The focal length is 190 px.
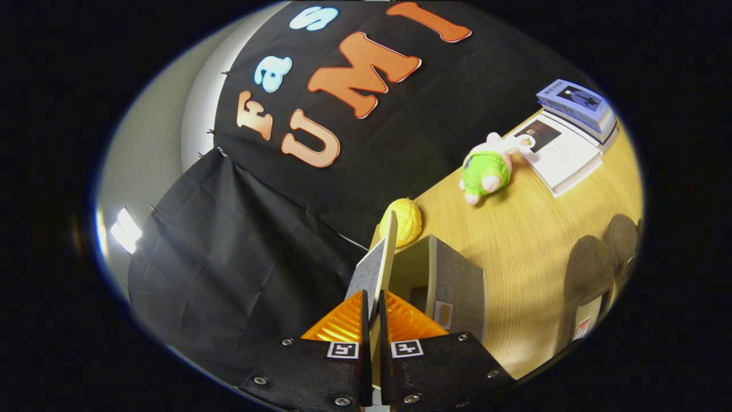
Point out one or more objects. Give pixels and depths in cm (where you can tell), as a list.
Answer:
- box [452, 280]: 21.4 cm
- shoes [595, 269]
- table [514, 251]: 26.6 cm

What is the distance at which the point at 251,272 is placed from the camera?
0.803 meters

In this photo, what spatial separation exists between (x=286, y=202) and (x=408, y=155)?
75.6 cm

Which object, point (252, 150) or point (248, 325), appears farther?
point (252, 150)

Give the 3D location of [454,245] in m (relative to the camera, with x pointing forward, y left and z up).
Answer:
(0.423, -0.205, -0.090)

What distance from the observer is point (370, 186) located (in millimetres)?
902

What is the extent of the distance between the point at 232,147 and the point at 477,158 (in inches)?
53.62

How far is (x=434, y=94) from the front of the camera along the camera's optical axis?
0.491 metres

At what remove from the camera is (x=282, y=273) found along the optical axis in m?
0.863

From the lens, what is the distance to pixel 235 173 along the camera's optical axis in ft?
3.274

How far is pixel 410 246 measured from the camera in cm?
28.0

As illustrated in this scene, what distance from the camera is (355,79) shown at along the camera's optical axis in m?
0.511

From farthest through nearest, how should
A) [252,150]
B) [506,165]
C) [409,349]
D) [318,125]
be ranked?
[252,150], [318,125], [506,165], [409,349]

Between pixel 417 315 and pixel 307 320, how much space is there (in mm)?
958

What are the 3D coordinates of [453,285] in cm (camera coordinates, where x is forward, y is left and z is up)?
(20.8, -10.6, -10.6)

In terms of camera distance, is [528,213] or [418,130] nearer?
[528,213]

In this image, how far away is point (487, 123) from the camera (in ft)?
1.640

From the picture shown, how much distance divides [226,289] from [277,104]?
110.7 cm
